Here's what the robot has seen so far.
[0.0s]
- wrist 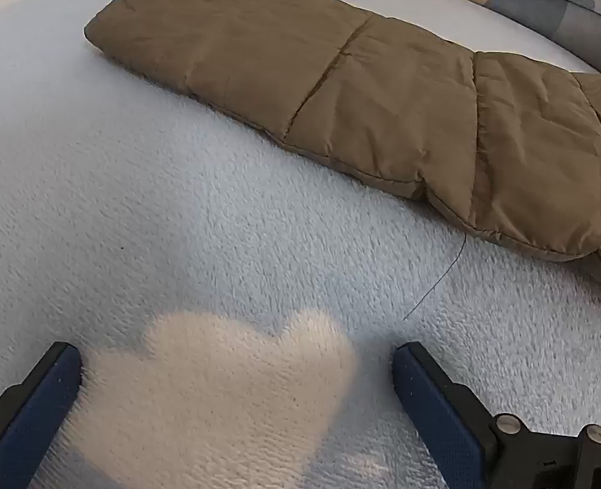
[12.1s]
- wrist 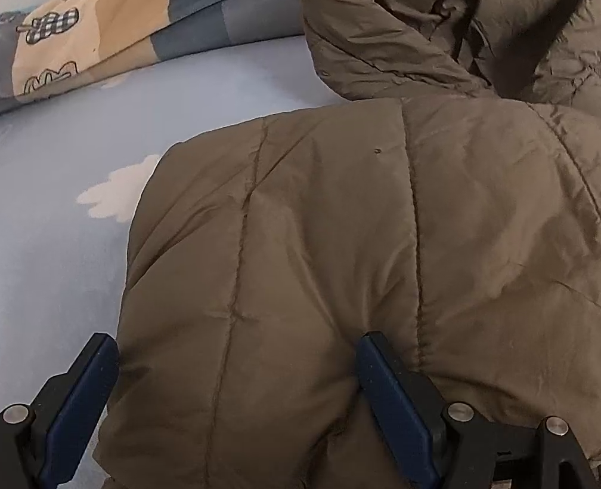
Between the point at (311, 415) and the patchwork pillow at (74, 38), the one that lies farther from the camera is the patchwork pillow at (74, 38).
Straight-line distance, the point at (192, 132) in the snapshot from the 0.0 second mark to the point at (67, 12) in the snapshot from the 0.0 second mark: 251 mm.
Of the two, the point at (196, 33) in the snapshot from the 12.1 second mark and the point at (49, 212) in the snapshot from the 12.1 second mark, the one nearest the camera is the point at (49, 212) in the snapshot from the 12.1 second mark.
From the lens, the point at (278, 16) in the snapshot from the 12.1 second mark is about 420 mm away.
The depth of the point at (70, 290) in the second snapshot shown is 208 mm.
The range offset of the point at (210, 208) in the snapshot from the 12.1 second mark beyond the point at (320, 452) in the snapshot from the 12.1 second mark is 52 mm.
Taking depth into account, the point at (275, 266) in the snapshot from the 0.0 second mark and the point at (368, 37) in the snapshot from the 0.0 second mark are 140 mm apart.
